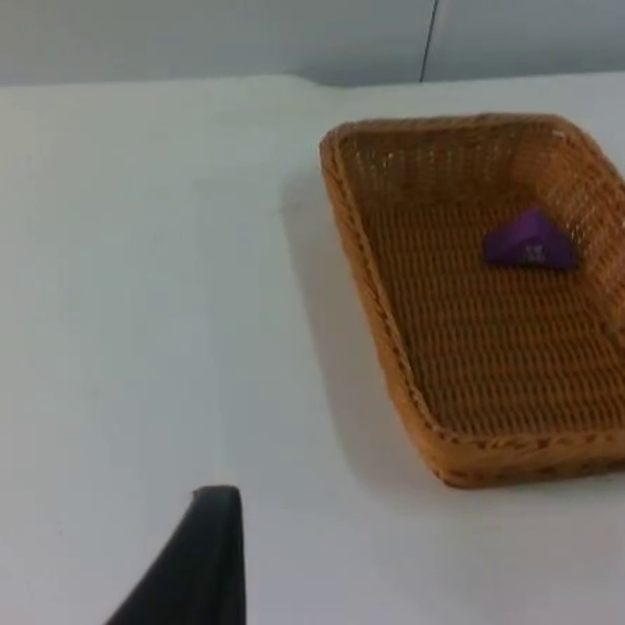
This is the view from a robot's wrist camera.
- What does the block near <527, 241> measure across (m)?
= 0.040
- Work out how far the block near <527, 241> is from the basket near <371, 276>. Measure in m.
= 0.137
- In this picture, how far from the camera is the basket near <371, 276> (m)?
= 0.518
